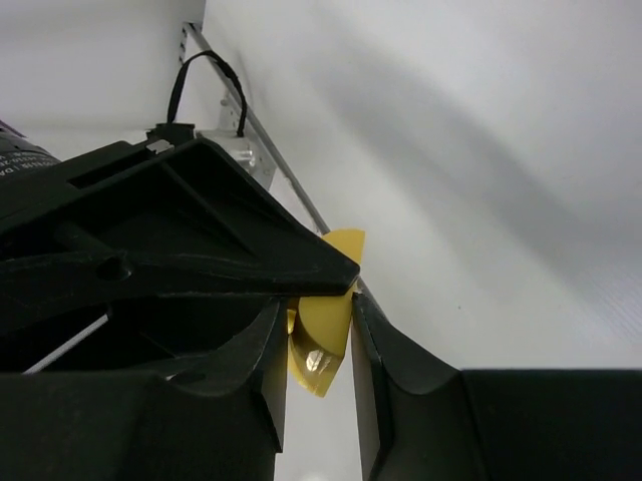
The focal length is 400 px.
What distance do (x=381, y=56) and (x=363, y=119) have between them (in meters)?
0.065

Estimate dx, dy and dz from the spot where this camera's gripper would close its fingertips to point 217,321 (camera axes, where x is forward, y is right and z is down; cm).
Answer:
(2.3, -4.6, 1.1)

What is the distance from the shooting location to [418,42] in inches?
13.99

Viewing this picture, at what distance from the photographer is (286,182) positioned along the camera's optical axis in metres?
0.566

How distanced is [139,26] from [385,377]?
90.0 cm

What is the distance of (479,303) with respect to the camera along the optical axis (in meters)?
0.352

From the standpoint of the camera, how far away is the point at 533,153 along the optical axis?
0.292m

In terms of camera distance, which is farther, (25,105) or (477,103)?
(25,105)

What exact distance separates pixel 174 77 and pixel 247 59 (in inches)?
13.95

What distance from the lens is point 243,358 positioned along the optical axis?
8.5cm

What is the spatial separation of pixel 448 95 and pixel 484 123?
1.71 inches

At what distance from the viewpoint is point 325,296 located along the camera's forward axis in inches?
5.65

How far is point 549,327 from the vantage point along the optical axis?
0.306 meters

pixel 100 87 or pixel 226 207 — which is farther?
pixel 100 87

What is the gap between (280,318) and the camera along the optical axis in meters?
0.115

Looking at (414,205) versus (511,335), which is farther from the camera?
(414,205)

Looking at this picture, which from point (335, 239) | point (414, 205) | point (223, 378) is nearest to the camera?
point (223, 378)

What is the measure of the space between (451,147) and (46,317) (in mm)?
320

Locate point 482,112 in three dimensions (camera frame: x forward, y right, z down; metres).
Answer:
(0.319, 0.125, -0.108)

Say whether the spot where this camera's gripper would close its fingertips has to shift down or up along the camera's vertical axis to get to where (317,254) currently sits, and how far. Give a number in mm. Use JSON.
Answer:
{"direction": "up", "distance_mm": 18}

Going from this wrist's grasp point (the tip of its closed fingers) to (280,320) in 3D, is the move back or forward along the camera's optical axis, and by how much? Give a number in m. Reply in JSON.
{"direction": "back", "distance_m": 0.036}

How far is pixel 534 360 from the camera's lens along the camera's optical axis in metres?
0.320

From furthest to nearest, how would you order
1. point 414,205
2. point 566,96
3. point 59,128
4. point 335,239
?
point 59,128, point 414,205, point 566,96, point 335,239

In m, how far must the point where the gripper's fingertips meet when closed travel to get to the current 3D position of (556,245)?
0.224

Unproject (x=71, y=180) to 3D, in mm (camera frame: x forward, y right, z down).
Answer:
(124, -81, -20)

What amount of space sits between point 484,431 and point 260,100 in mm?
621

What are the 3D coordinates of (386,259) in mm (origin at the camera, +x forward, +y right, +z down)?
(438, 64, 15)
